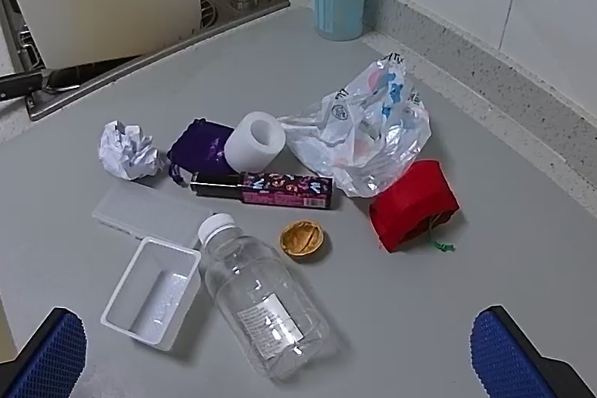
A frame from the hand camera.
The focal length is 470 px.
Tell me whether the sink at (245, 5) is left or right of the white tray at (154, 295) in the image.
A. right
B. left
Answer: A
So in this shot, is the red pouch right or left of the white tray at (154, 295)?
A. left
B. right
Answer: B
As the frame is displayed, does the white tray at (154, 295) sit down or up from the sink at (245, 5)?
A. down
B. up
Answer: A
Given a maximum jaw aperture of 120 millimetres, is the red pouch too wide to be grasped between the jaws?
A. No
B. Yes
Answer: A
